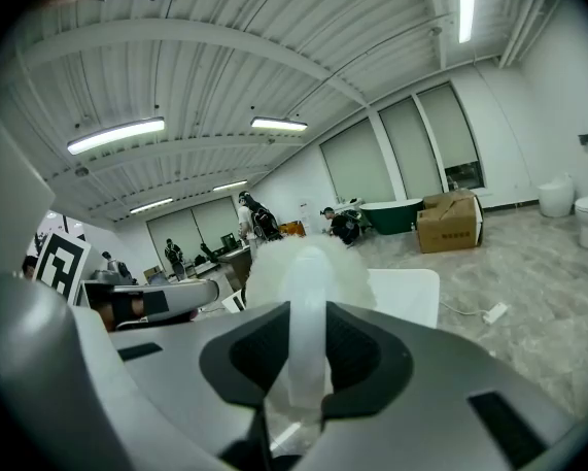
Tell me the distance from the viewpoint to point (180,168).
10.0 feet

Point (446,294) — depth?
3.2 feet

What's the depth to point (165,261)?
15.8 feet

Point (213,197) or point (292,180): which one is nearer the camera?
point (292,180)

